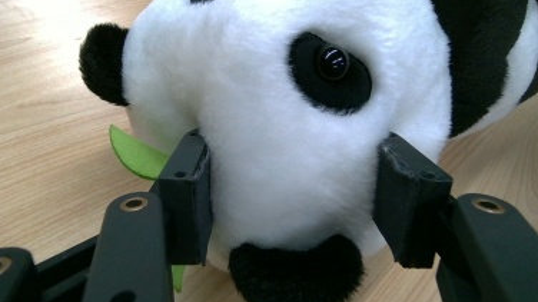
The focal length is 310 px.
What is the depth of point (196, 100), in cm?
8.7
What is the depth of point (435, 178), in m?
0.064
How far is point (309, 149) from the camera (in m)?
0.075
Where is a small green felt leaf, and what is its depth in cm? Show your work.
Location: (142, 159)
Edge pixels: (126, 165), (139, 142)
Apparent span = sqrt((139 - 126)**2 + (165 - 142)**2) = 26 px
Actual span ~ 1.0 cm
Distance from the camera = focal length * actual span / apparent span = 310 * 1.0 / 26 = 11.9 cm
